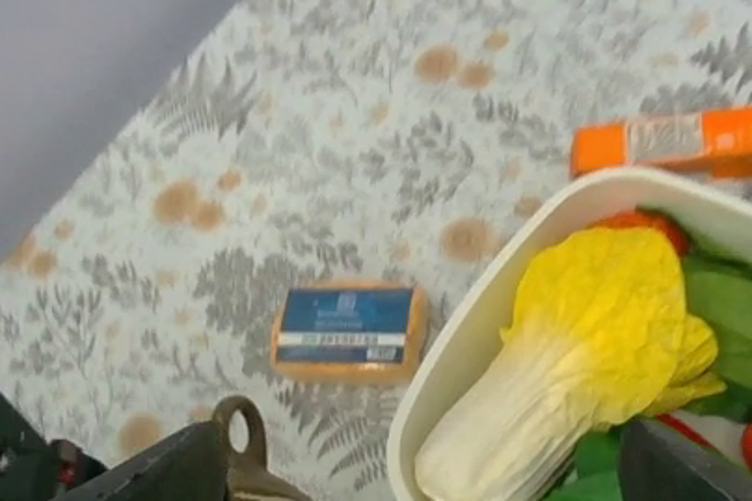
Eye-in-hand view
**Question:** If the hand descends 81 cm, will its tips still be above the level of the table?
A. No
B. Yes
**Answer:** A

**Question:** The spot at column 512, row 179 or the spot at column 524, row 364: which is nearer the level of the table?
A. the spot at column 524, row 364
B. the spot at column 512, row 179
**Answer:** B

